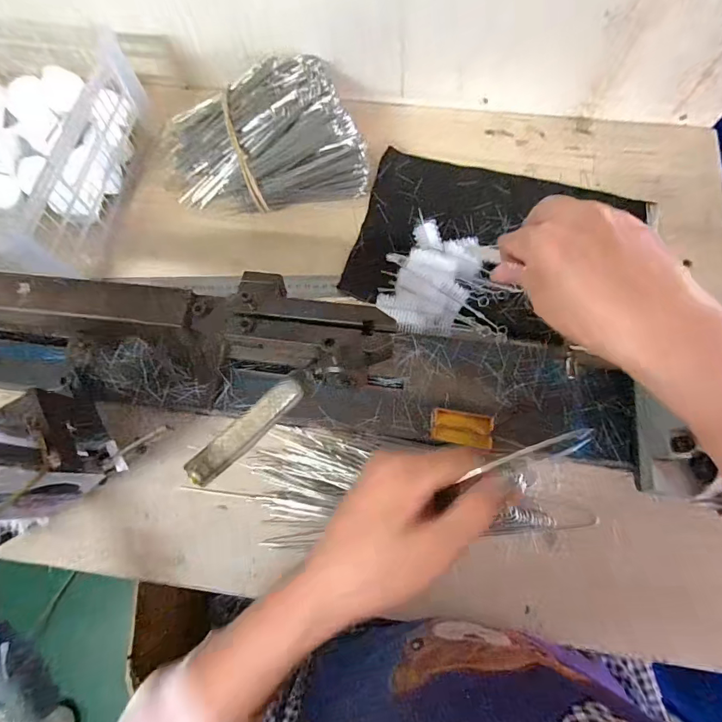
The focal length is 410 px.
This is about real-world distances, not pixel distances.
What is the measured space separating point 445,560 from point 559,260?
0.168 metres

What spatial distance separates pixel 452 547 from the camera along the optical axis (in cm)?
20.5

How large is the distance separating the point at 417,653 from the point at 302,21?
1.992ft

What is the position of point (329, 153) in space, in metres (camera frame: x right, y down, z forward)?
(-0.035, -0.230, 0.466)

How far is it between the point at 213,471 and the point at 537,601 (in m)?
0.318

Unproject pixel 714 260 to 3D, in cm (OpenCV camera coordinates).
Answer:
(39.3, -11.0, 46.5)

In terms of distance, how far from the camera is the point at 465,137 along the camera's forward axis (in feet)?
1.730

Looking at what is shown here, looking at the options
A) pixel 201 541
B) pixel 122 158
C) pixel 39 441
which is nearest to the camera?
pixel 39 441

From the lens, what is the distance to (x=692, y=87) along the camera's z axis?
48.6 cm

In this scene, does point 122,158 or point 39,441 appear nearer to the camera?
point 39,441

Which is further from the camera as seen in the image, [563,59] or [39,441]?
[563,59]

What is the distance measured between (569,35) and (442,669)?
23.54 inches

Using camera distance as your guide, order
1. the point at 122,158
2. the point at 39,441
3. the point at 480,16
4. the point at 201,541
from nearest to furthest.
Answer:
the point at 39,441
the point at 201,541
the point at 480,16
the point at 122,158

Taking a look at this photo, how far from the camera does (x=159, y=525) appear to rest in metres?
0.388

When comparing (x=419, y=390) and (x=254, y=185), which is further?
(x=254, y=185)

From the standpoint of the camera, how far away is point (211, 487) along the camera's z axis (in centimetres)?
39.5

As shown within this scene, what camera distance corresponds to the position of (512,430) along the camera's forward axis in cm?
36.6

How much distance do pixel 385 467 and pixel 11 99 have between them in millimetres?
607

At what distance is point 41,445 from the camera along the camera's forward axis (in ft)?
0.906

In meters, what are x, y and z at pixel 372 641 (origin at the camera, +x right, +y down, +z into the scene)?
(0.008, 0.205, 0.292)

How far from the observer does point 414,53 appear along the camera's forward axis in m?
0.486

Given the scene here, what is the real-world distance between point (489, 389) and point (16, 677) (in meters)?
0.426

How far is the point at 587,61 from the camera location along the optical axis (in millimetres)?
475
